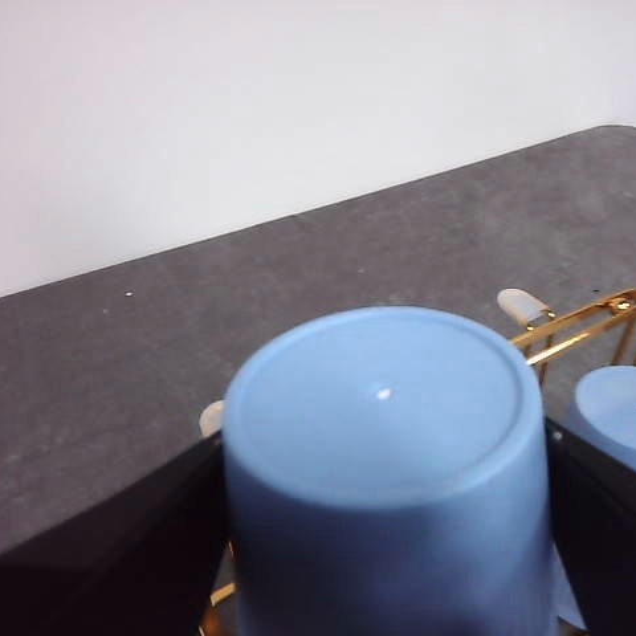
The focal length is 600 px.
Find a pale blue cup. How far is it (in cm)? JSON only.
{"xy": [383, 431], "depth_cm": 9.8}
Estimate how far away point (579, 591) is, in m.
0.11
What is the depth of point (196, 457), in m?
0.11
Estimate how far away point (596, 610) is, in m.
0.10
